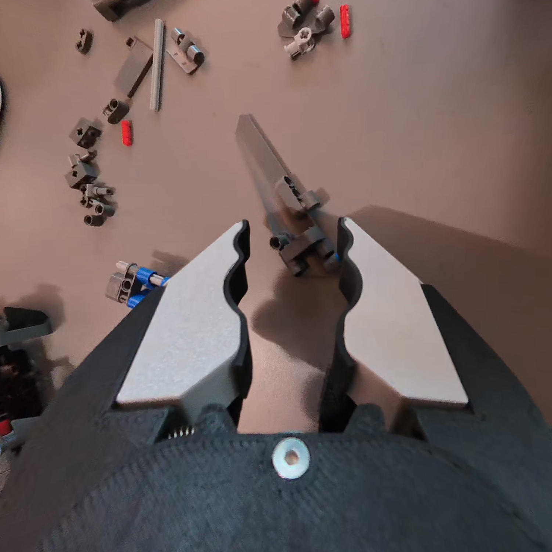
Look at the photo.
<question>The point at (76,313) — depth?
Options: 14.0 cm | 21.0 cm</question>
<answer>21.0 cm</answer>
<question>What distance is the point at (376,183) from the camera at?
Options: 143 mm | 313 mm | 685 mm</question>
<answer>143 mm</answer>
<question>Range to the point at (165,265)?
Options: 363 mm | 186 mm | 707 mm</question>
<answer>186 mm</answer>
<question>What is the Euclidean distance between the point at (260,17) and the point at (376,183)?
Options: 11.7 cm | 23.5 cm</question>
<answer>11.7 cm</answer>
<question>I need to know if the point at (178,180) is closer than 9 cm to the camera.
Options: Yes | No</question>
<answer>No</answer>
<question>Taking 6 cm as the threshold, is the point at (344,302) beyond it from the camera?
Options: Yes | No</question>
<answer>Yes</answer>
